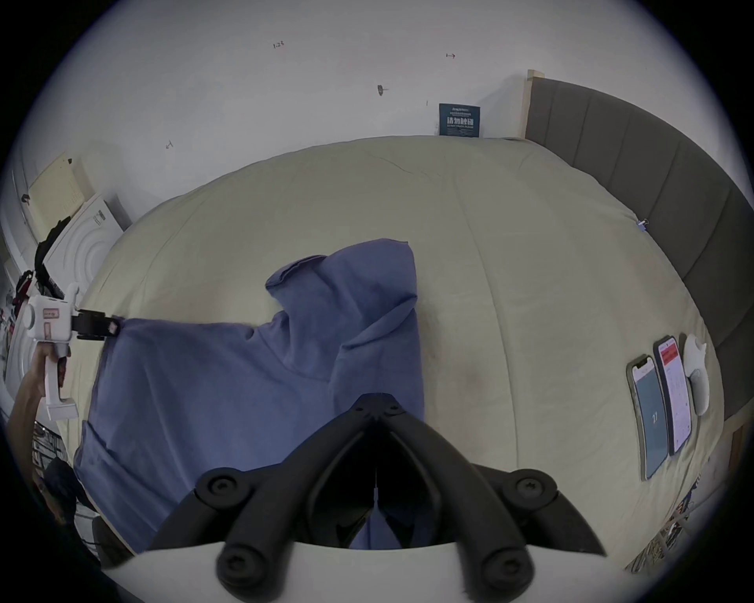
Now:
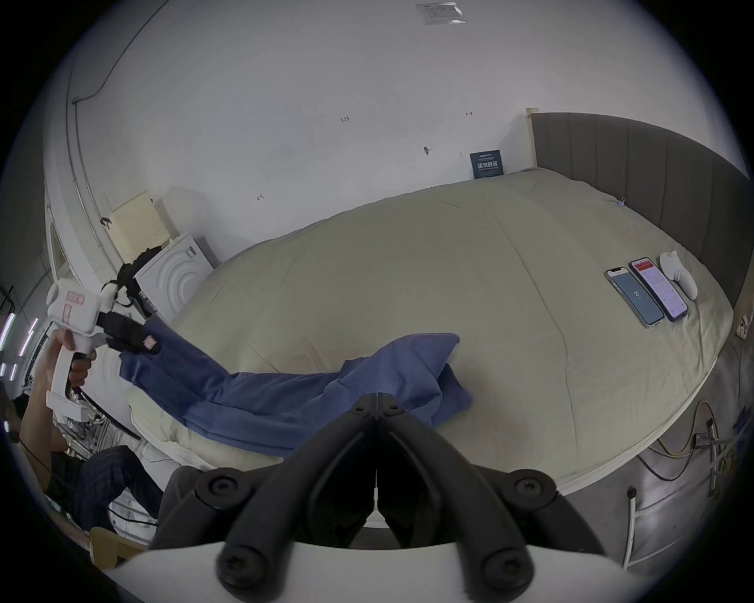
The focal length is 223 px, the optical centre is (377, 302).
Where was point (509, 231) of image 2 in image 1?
[483, 235]
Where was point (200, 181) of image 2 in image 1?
[115, 132]
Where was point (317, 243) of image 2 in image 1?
[200, 213]
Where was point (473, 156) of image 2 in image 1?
[442, 106]
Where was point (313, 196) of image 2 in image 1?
[227, 142]
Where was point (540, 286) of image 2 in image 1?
[522, 406]
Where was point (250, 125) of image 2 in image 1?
out of view
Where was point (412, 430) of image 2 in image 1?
on the gripper
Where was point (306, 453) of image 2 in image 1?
on the gripper
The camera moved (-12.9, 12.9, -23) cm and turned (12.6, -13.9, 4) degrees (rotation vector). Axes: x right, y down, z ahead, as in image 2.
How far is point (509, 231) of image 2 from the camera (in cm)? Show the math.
In image 1: (483, 235)
Lens distortion: too large to triangulate
Estimated depth ≈ 46.5 cm
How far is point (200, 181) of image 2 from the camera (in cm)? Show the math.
In image 1: (115, 132)
Lens distortion: too large to triangulate
Estimated depth ≈ 104.9 cm
